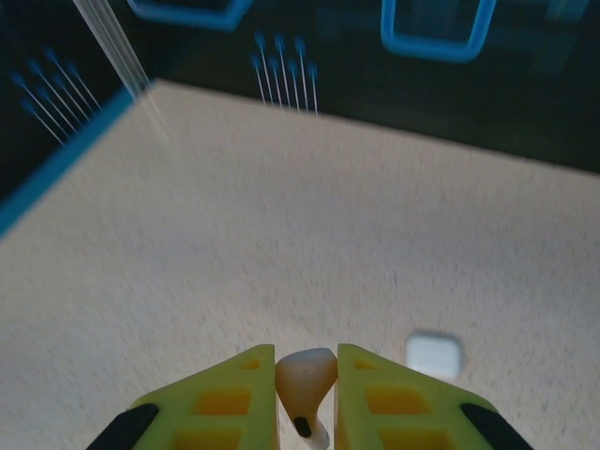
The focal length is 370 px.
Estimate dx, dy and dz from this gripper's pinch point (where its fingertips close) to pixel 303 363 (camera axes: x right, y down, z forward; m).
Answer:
(-0.001, -0.004, -0.009)

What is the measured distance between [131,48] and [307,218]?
21.59 inches

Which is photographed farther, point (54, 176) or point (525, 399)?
point (54, 176)

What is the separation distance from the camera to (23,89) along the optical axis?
63.1cm

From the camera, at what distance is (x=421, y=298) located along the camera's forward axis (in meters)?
0.456

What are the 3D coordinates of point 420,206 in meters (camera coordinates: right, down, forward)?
(0.172, -0.032, 0.531)

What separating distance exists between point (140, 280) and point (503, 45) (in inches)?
22.38

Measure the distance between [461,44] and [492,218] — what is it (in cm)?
23.4

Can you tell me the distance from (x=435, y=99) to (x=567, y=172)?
220 mm

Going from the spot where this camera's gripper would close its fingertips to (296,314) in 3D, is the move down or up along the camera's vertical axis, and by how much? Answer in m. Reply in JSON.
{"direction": "down", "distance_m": 0.074}

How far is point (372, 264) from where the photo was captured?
48.9cm

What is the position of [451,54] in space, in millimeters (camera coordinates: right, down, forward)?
(199, -231, 483)

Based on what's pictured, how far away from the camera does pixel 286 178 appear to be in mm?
591

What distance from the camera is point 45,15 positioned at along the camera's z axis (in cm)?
62.6

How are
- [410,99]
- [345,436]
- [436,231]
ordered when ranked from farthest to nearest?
[410,99]
[436,231]
[345,436]

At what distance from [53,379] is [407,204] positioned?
1.716 feet

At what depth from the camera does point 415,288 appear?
465 mm

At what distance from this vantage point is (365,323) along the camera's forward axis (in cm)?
44.8

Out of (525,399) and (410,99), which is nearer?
(525,399)

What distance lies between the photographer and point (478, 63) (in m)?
0.476

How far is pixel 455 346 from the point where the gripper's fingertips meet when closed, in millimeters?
365

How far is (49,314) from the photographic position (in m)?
0.508

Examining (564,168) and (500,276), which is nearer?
(500,276)

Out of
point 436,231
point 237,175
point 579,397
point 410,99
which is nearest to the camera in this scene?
point 579,397

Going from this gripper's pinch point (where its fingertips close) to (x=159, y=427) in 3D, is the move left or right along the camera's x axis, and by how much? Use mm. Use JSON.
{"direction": "left", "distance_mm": 24}

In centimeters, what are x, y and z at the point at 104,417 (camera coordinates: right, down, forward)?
(-23.0, 22.1, 42.4)

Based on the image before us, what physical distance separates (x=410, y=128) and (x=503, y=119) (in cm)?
13.9
